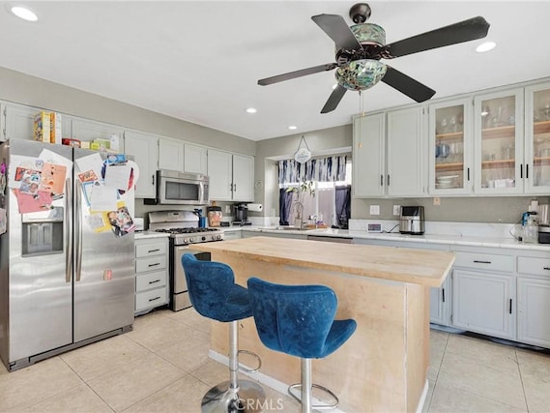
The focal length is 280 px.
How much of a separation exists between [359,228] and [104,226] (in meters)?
3.13

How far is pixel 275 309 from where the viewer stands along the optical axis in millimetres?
1242

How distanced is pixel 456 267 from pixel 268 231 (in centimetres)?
249

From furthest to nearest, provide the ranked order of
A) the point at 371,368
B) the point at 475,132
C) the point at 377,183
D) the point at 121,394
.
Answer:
the point at 377,183
the point at 475,132
the point at 121,394
the point at 371,368

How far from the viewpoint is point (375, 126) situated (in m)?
3.62

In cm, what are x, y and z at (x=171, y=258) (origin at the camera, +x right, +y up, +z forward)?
(-127, -65, 356)

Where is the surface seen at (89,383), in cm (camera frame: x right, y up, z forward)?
(-133, -128, 210)

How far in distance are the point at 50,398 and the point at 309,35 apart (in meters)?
3.07

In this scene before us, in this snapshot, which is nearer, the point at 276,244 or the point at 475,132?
the point at 276,244

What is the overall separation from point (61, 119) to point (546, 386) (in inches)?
182

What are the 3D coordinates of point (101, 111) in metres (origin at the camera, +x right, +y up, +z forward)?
(-1.96, 1.07, 3.30)

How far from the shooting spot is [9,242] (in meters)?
2.28

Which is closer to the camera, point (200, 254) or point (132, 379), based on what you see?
point (132, 379)

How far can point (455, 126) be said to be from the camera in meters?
3.13

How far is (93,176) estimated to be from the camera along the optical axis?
267 cm

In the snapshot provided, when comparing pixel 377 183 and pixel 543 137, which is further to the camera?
pixel 377 183

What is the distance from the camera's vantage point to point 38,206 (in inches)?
93.9

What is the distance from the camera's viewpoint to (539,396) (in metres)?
1.86

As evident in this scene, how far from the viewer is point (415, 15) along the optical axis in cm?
182

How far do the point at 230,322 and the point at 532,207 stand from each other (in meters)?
3.20

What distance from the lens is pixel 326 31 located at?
56.6 inches

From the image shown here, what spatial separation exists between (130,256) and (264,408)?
1.98m

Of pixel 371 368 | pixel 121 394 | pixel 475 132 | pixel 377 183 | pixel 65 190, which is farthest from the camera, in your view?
pixel 377 183
